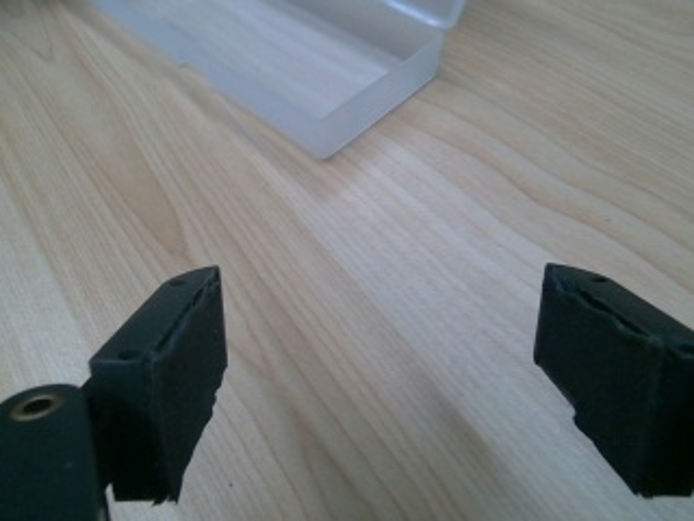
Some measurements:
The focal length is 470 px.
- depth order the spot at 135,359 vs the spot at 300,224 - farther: spot at 300,224
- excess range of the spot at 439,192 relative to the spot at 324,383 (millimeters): 35
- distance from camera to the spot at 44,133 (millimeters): 192
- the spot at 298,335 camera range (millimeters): 140
